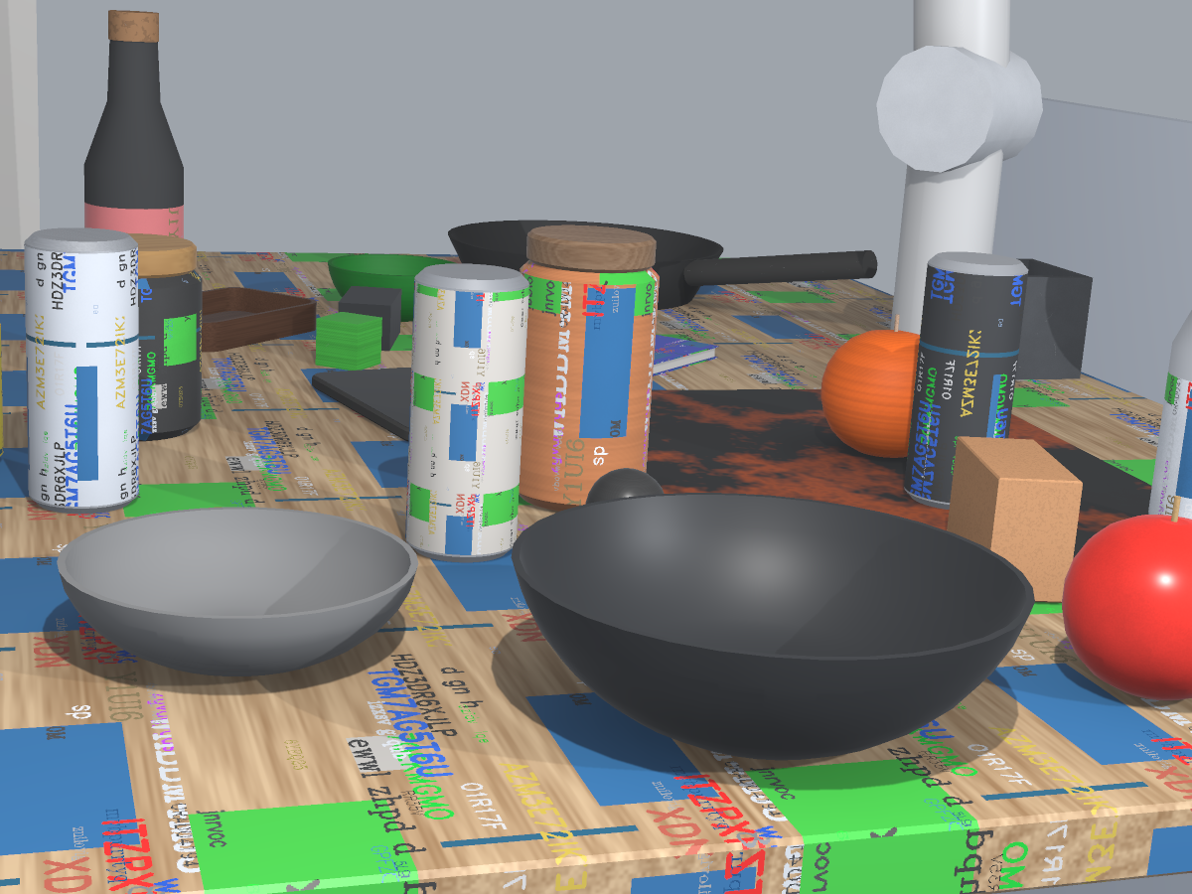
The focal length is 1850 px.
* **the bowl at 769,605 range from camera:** 77.1 cm
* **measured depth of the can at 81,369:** 88.1 cm
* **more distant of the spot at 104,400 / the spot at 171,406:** The spot at 171,406
